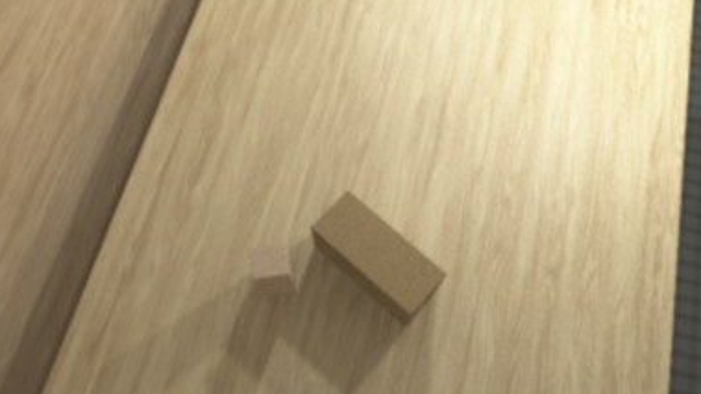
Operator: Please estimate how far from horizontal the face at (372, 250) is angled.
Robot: 0°
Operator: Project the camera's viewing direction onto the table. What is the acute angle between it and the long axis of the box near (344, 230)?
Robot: 47°
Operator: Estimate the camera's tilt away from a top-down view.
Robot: 22°
